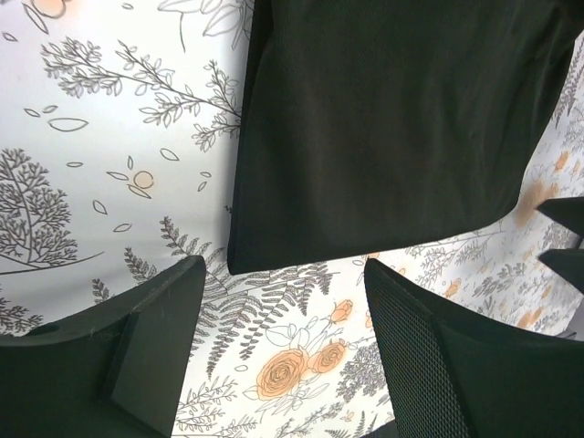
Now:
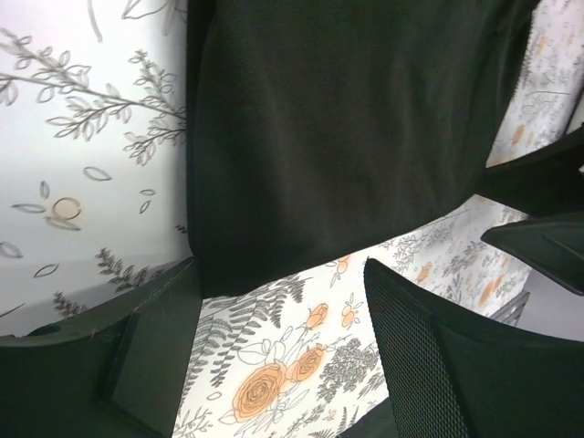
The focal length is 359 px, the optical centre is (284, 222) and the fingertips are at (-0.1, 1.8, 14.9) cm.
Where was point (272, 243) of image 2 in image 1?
[304, 230]
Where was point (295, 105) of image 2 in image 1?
[332, 112]
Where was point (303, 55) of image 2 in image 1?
[343, 69]
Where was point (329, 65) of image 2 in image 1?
[366, 79]
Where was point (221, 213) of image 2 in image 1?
[262, 198]
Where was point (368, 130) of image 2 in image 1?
[398, 140]
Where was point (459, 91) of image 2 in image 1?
[493, 113]
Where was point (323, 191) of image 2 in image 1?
[353, 190]
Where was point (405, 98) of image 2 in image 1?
[436, 115]
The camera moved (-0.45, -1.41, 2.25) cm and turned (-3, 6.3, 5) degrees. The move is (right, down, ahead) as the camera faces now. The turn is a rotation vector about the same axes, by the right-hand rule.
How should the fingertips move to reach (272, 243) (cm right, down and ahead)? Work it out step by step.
In image 1: (304, 230)
Lens distortion: small
With the camera's turn undone = (304, 230) rotated by (3, -6.3, -5) degrees = (264, 211)
Disparity in y = 211 - 243 = -32 px
Pixels from centre = 211 - 222 = -11 px
Depth = (focal length · move down - pixels from centre · move ahead) / disparity = (359 · (-1.41) - (-11) · 2.25) / (-32) = (-506.19 - (-24.75)) / (-32) = -481.44 / (-32) = 15.0 cm
Right of the camera = (x - centre x) · depth / focal length = (272 - 284) · 15.0 / 359 = -0.5 cm
Down from the camera = (y - centre y) · depth / focal length = (243 - 222) · 15.0 / 359 = 0.9 cm
Offset = (right, down, depth) - fingertips = (-0.5, 0.9, 15.0) - (-0.1, 1.8, 14.9) = (-0.4, -0.9, 0.1) cm
Between the fingers? maybe
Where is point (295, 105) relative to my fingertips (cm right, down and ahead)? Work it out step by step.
In image 1: (332, 112)
Lens distortion: small
With the camera's turn undone = (332, 112) rotated by (3, -6.3, -5) degrees = (282, 90)
Disparity in y = 90 - 105 = -15 px
Pixels from centre = 90 - 222 = -132 px
Depth = (focal length · move down - pixels from centre · move ahead) / disparity = (359 · (-1.41) - (-132) · 2.25) / (-15) = (-506.19 - (-297)) / (-15) = -209.19 / (-15) = 13.9 cm
Right of the camera = (x - centre x) · depth / focal length = (295 - 284) · 13.9 / 359 = 0.4 cm
Down from the camera = (y - centre y) · depth / focal length = (105 - 222) · 13.9 / 359 = -4.5 cm
Offset = (right, down, depth) - fingertips = (0.4, -4.5, 13.9) - (-0.1, 1.8, 14.9) = (0.5, -6.3, -1.0) cm
Between the fingers? no
